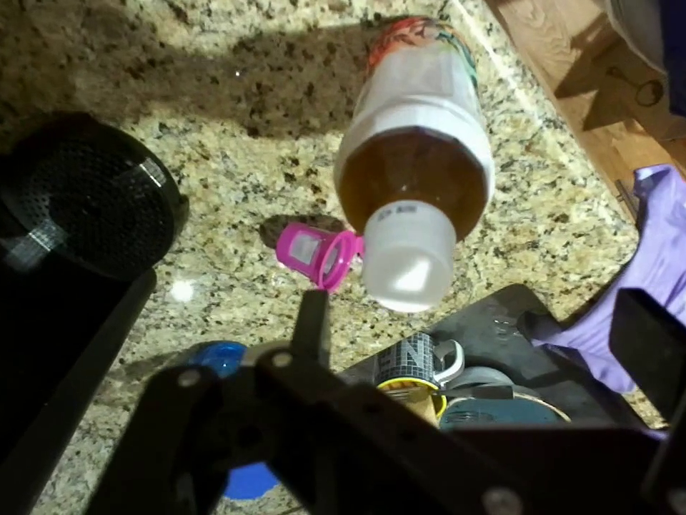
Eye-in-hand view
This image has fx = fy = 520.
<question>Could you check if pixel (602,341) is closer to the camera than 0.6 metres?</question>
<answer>Yes.</answer>
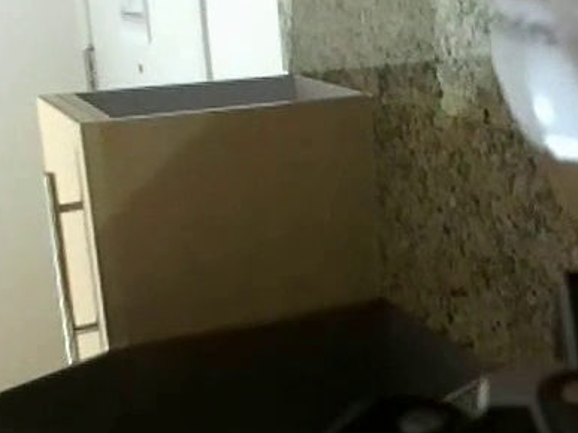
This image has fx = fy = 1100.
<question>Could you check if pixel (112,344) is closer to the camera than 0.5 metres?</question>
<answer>No.</answer>
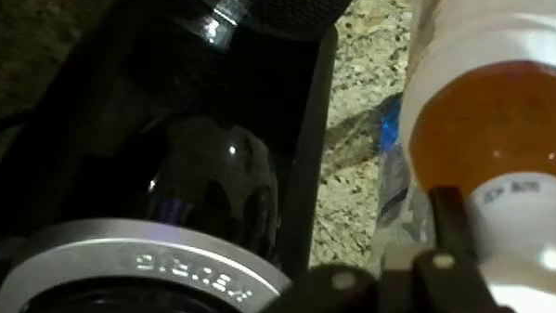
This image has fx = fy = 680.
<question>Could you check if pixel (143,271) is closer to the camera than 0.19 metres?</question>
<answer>No.</answer>
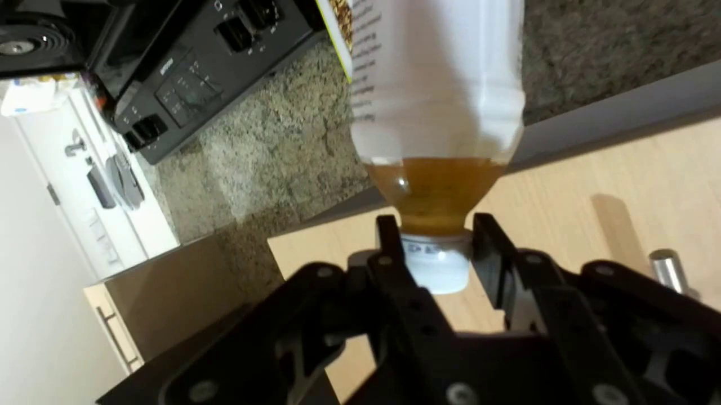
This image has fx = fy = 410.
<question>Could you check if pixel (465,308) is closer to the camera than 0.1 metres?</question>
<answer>No.</answer>
